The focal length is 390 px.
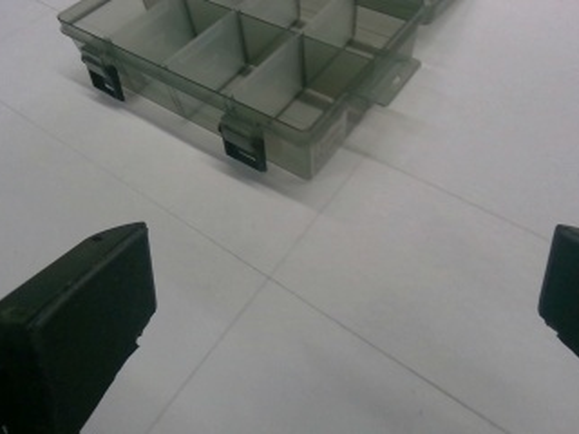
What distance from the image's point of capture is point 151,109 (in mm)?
263

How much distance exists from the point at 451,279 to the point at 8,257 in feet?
0.742

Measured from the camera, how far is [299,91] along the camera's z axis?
25.2cm

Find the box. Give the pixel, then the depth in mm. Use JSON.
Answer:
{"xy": [237, 62], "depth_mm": 265}

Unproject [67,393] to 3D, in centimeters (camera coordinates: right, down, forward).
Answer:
(-3.4, 2.8, 6.3)

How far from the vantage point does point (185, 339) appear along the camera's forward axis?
0.180m

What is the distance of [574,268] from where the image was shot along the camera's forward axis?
0.255 feet

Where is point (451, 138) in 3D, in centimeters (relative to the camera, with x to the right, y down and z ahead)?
(9.6, -4.7, 22.8)

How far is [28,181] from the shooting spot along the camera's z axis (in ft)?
0.785

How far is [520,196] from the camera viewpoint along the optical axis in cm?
20.4

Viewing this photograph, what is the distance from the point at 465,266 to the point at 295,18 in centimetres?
21.9

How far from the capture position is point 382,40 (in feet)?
0.912

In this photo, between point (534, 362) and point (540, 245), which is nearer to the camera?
point (534, 362)

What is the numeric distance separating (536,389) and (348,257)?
0.097 meters

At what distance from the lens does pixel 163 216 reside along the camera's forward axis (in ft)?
0.714

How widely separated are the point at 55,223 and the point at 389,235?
0.181 meters

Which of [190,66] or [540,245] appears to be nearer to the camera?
[540,245]

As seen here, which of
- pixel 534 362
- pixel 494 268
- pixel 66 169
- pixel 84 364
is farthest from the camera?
pixel 66 169
